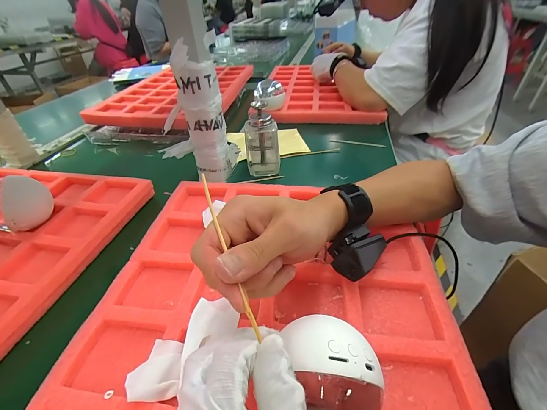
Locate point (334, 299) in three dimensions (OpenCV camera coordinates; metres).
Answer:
(0.062, 0.095, 0.266)

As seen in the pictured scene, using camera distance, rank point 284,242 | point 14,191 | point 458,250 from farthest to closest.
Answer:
point 458,250, point 14,191, point 284,242

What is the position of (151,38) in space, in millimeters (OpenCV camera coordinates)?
(-687, -938, 1487)

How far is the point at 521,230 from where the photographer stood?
0.291 m

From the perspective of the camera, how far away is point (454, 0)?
53.2cm

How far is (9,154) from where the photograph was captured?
20.46 inches

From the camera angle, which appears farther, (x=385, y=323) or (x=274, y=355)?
(x=385, y=323)

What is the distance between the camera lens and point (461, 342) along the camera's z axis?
8.49 inches

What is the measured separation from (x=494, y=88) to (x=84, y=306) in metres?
0.960

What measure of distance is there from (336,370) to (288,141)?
0.484 meters

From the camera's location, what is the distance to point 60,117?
218.0 centimetres

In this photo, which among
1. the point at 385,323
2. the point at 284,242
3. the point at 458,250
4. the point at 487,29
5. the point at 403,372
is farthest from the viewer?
the point at 458,250

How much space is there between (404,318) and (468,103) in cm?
66.0

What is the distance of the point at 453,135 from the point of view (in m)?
0.705

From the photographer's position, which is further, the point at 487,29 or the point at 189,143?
the point at 487,29

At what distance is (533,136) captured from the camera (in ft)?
0.919

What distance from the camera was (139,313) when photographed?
249 mm

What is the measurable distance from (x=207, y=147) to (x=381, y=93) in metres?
0.424

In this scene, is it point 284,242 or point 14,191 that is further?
point 14,191

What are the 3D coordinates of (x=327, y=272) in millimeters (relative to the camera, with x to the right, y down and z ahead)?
(55, 69, 272)

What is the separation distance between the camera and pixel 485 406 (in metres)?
0.182

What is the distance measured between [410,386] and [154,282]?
0.845ft

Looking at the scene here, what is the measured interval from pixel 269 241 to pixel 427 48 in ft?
2.001
